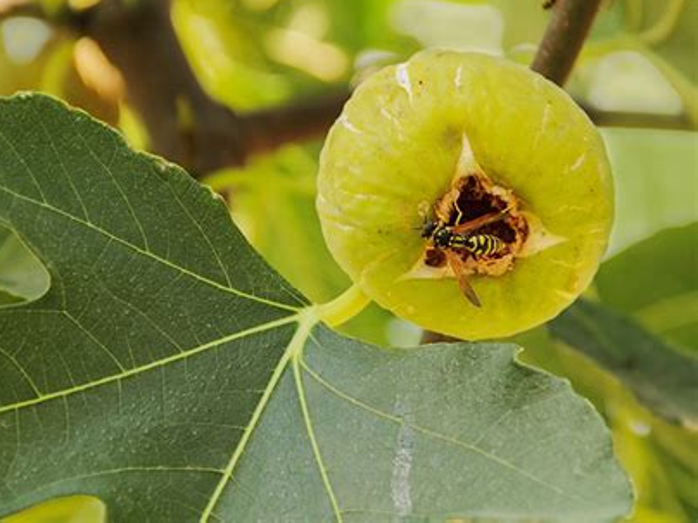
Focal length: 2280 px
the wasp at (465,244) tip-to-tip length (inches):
0.6
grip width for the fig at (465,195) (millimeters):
47
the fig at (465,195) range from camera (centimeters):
36.6
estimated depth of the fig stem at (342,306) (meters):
0.386
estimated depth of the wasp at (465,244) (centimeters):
35.9
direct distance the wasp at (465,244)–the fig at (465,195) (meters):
0.010
